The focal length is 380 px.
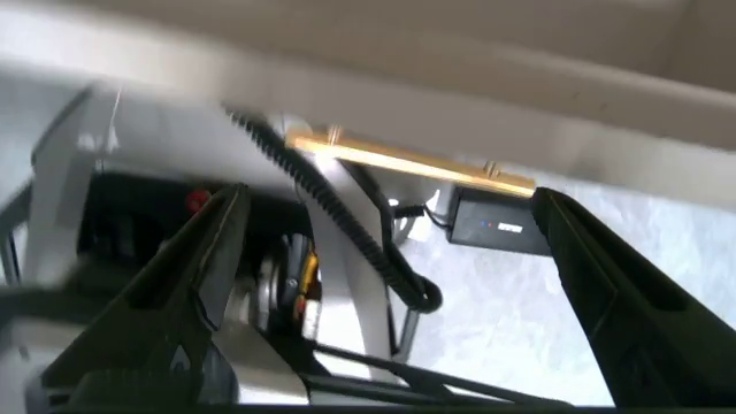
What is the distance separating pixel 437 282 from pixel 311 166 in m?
0.47

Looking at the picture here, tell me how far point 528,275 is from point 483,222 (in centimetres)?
17.2

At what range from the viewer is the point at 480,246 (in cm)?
73.6

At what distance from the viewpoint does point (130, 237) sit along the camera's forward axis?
48.6 cm

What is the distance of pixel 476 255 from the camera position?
0.77m

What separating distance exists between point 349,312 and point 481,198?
357 millimetres

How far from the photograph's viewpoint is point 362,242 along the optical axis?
18.39 inches

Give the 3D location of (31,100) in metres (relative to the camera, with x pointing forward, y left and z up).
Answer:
(0.688, 0.620, 0.200)

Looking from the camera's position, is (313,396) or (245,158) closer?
(313,396)

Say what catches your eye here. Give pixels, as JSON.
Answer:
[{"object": "gold bar handle", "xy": [408, 161]}]

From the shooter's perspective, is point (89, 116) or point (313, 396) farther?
point (89, 116)

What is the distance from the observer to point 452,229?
0.73 metres

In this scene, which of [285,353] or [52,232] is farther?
[52,232]

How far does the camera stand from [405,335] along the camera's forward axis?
0.56 m

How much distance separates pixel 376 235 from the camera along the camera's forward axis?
47.6 centimetres

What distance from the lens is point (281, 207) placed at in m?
0.47

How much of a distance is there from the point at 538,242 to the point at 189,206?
613 millimetres

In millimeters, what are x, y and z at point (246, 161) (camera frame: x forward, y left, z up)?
(444, 143, 55)
